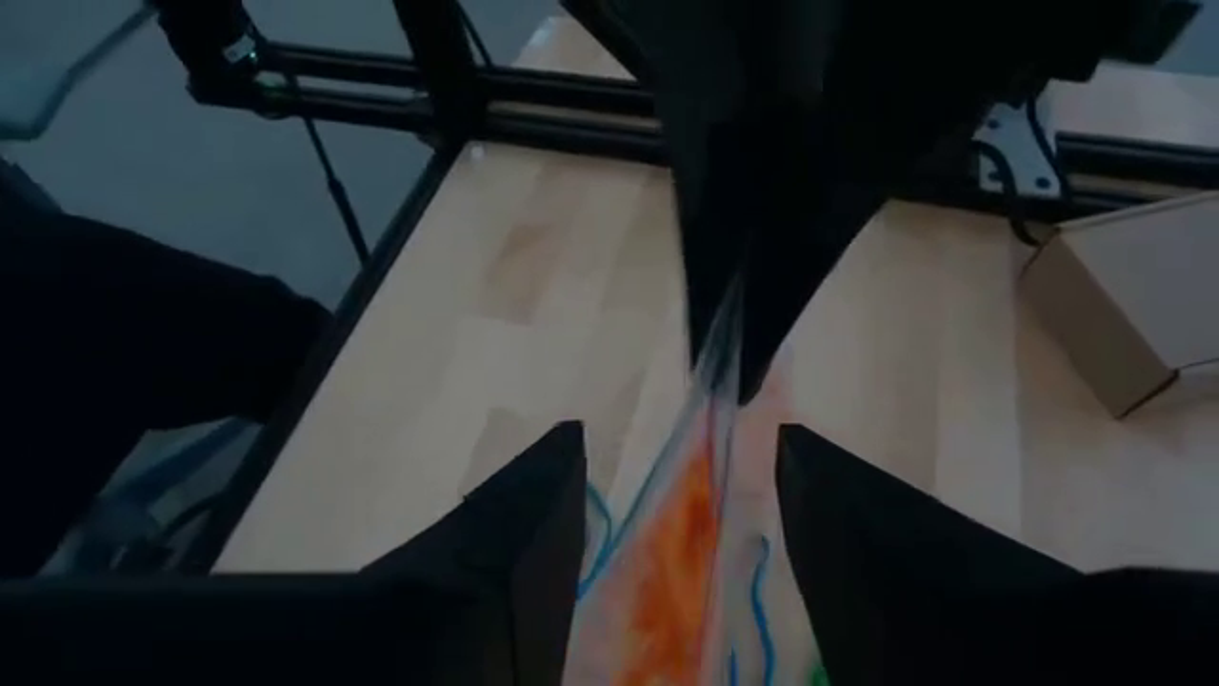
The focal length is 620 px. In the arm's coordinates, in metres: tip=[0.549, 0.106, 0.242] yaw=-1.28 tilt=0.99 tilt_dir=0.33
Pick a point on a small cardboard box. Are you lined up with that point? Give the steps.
Small cardboard box: pixel (1119, 279)
Spot straight below the gripper: (669, 669)
Error right in the image ≈ 0.256 m
Error up in the image ≈ 0.178 m
Image right, in the arm's axes = (cos(yaw), sin(yaw)) = (cos(-1.28), sin(-1.28)) = (0.287, -0.958)
Image up, in the arm's axes = (-sin(yaw), cos(yaw)) = (0.958, 0.287)
Move = error right * image right + error up * image up = 0.256 * (0.287, -0.958) + 0.178 * (0.958, 0.287) = (0.244, -0.194) m
Target = tip + move = (0.549, 0.106) + (0.244, -0.194) = (0.793, -0.088) m
Length of the move = sqrt(0.244^2 + (-0.194)^2) = 0.312 m
Lined up (within 0.02 m)? 0.312 >= 0.02, so no
